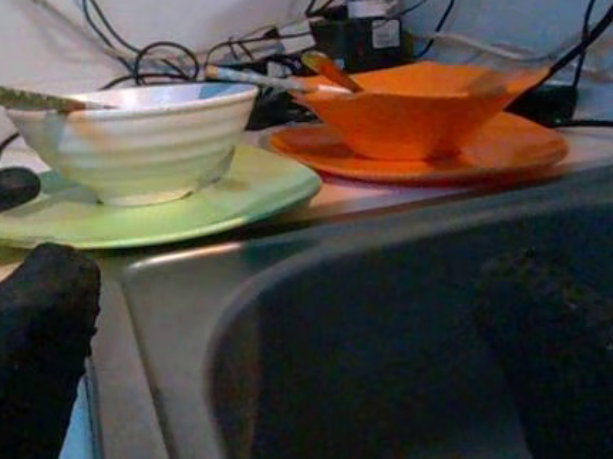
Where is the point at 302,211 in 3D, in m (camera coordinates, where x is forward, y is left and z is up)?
(0.335, 0.003, 0.011)

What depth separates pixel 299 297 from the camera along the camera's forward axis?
0.902 ft

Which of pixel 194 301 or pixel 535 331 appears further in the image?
pixel 194 301

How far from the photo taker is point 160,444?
0.509ft

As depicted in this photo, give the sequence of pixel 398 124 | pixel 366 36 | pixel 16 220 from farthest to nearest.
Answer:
pixel 366 36 > pixel 398 124 > pixel 16 220

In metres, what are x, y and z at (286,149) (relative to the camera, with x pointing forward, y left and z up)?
(0.453, 0.016, 0.063)

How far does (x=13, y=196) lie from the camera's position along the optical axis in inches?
8.93

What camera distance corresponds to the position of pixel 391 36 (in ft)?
2.453

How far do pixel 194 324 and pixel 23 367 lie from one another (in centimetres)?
15.7

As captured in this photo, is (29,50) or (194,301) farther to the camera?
(29,50)

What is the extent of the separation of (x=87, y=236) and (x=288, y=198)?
0.346 feet

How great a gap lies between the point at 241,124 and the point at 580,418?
29.4 cm

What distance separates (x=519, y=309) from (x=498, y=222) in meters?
0.257

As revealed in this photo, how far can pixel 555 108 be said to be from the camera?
1.810 feet

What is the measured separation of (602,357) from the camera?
74 mm

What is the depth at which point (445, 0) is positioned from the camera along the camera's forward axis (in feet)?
2.282

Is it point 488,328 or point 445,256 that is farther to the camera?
point 445,256

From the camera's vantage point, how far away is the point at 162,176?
32.5 centimetres

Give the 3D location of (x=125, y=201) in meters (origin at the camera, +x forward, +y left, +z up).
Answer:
(0.332, 0.107, 0.017)

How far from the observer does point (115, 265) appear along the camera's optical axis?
270 mm

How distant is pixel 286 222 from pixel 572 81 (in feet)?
1.189

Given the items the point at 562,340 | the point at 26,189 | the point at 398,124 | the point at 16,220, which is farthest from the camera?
the point at 398,124

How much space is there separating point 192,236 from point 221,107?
0.076 m
